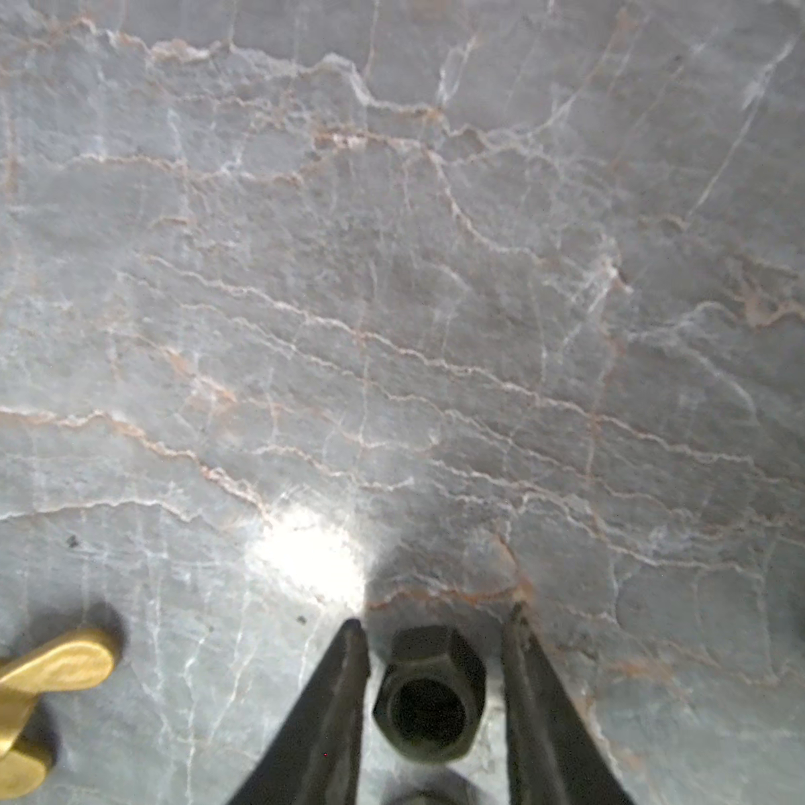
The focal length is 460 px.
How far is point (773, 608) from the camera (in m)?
0.090
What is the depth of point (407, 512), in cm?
9.7
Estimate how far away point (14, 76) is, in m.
0.097
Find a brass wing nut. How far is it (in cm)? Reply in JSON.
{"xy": [72, 663], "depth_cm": 10.4}
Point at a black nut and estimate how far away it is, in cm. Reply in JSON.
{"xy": [429, 706], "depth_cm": 9.4}
